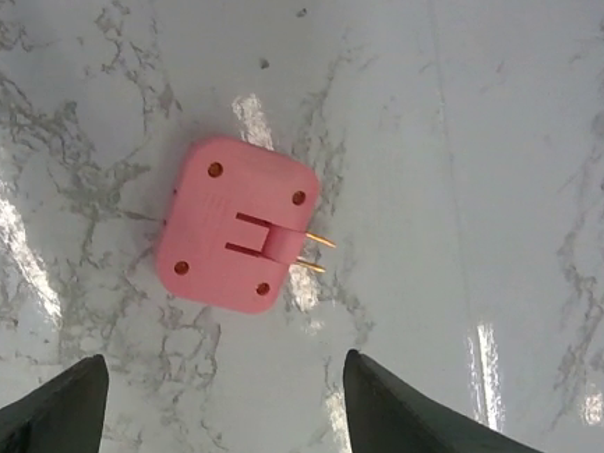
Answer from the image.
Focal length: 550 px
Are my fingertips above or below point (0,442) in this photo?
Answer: Above
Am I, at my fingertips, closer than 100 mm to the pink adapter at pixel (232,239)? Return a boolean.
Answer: True
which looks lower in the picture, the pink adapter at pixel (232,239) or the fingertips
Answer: The fingertips
